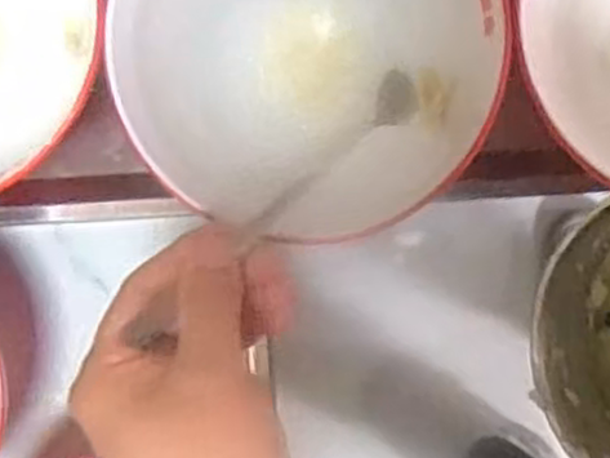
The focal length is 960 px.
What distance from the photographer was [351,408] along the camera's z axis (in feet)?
4.175

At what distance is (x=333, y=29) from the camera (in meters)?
0.490

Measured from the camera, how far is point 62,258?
23.21 inches

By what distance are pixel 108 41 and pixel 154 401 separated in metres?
0.167

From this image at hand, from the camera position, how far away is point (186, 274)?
0.370m

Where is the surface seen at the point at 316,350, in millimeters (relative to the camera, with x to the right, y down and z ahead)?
(16, 159, 1253)

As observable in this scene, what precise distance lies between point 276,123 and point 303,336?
30.10 inches

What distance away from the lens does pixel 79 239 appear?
0.596 m

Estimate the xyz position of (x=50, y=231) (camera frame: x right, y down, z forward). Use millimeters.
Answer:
(-152, 2, 584)

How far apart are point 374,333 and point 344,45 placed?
0.759 meters

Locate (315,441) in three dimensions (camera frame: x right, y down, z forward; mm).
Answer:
(15, 285, 1284)

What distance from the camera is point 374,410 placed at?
1264 millimetres

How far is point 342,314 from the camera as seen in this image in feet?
3.993

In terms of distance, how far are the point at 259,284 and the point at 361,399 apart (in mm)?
894

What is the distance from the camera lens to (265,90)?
1.645ft

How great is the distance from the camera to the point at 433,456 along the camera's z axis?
1.256 meters

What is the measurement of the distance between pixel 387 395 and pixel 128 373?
926mm

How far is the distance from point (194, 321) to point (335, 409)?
0.950 m
